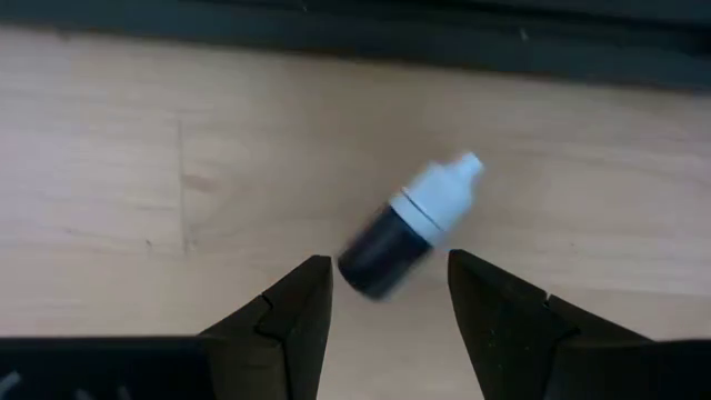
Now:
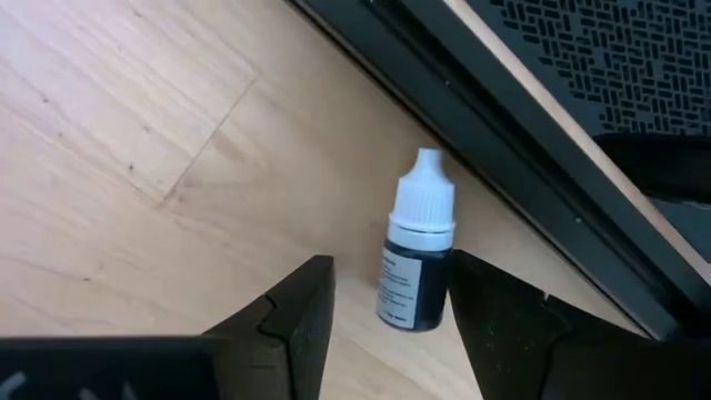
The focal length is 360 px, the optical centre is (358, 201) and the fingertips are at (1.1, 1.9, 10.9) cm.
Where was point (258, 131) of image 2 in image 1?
[220, 156]
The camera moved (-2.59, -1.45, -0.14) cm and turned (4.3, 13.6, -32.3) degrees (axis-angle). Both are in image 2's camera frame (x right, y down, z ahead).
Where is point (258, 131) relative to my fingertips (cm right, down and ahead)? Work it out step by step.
Same point in image 1: (220, 156)
Lens distortion: small
Corrected for the turn = (220, 156) rotated by (-4.3, -13.6, 32.3) degrees = (163, 80)
Shift in x = 163 − 258 = -95 px
Pixels from centre = 163 − 358 = -195 px
Depth = (focal length × move right − pixels from centre × move ahead) / shift = (360 × (-2.59) − (-195) × (-0.14)) / (-95) = (-932.4 − 27.3) / (-95) = -959.7 / (-95) = 10.1 cm
Right of the camera = (x − centre x) × depth / focal length = (258 − 358) × 10.1 / 360 = -2.8 cm
Down from the camera = (y − centre y) × depth / focal length = (131 − 201) × 10.1 / 360 = -2.0 cm
From the fingertips = (right, down, depth) − fingertips = (-2.8, -2.0, 10.1) − (1.1, 1.9, 10.9) = (-3.9, -3.9, -0.8) cm
Between the fingers? no
